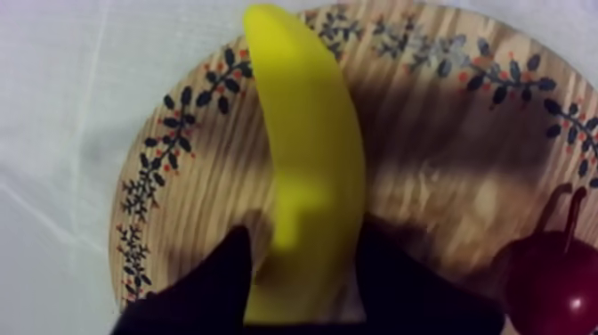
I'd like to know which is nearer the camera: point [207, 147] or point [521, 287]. point [521, 287]
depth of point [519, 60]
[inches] roughly 4.6 inches
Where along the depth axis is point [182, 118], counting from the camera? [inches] roughly 6.3 inches
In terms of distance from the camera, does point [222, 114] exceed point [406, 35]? yep
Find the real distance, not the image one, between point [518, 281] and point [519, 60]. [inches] roughly 3.7 inches
